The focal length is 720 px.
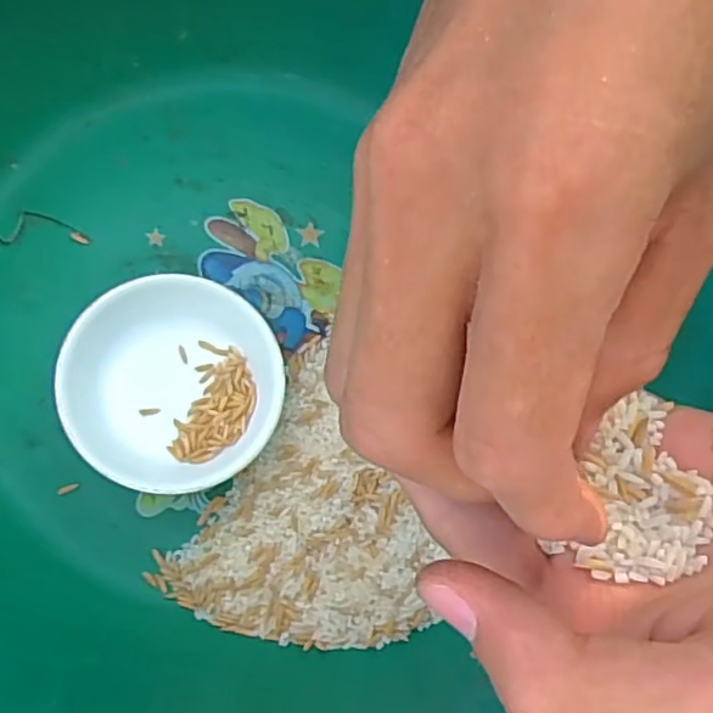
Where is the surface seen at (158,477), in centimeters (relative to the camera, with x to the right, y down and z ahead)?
(-7.6, 4.7, 27.8)

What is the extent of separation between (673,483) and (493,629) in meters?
0.066

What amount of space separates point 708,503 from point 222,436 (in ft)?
0.643

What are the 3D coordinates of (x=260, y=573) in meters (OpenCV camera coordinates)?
(-0.039, 0.089, 0.296)

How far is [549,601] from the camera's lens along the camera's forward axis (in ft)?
0.503

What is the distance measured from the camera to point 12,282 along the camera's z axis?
12.11 inches

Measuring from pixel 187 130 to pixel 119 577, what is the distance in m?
0.200

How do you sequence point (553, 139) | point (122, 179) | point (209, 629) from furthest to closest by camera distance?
1. point (122, 179)
2. point (209, 629)
3. point (553, 139)

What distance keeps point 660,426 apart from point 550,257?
9.2 cm

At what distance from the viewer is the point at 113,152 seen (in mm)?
323

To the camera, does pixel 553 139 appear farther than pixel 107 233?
No

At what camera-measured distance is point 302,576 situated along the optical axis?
29.6 centimetres

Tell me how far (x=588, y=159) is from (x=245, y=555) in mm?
241

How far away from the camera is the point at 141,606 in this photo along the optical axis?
287mm

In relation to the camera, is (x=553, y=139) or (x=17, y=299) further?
(x=17, y=299)

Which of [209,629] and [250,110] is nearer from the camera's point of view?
[209,629]

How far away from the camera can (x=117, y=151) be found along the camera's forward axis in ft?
1.062

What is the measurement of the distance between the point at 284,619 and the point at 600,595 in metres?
0.167

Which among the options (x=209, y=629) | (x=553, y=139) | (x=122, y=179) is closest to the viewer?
(x=553, y=139)

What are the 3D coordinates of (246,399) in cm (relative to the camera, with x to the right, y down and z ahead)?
(-4.7, 1.8, 30.8)

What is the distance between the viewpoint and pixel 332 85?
1.125 ft

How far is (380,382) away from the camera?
126 mm

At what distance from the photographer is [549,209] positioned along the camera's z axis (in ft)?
0.323
